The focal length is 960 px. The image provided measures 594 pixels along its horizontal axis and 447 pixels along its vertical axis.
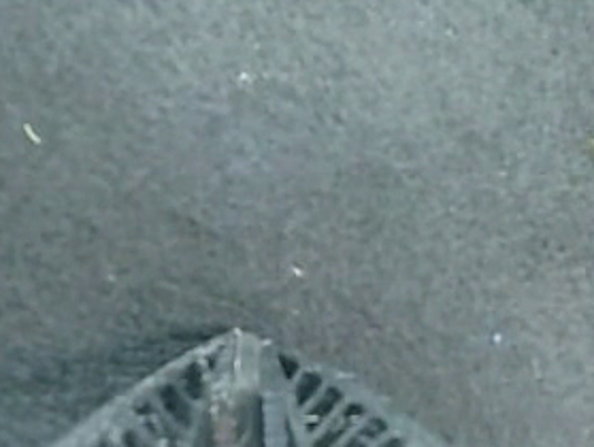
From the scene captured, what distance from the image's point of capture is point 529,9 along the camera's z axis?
13.8 centimetres

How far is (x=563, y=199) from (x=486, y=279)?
0.017 meters

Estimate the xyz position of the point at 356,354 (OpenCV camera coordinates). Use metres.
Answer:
(0.008, 0.018, 0.134)

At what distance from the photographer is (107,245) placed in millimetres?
130

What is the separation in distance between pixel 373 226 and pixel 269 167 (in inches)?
0.66

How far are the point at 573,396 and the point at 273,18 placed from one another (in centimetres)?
6.8

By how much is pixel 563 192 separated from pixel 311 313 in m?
0.041

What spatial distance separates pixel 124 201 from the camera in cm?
13.1

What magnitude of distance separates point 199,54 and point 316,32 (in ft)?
0.054

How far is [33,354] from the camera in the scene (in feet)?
0.418

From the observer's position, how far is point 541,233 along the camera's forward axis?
0.458 feet

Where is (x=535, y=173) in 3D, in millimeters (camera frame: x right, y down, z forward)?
(35, -7, 140)

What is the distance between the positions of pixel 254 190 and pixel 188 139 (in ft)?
0.038

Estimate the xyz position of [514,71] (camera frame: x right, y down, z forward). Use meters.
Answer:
(0.031, -0.022, 0.139)

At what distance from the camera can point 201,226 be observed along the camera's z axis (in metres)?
0.132

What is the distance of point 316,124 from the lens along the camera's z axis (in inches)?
5.32

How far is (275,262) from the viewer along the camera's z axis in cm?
13.3

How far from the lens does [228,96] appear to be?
5.29 inches
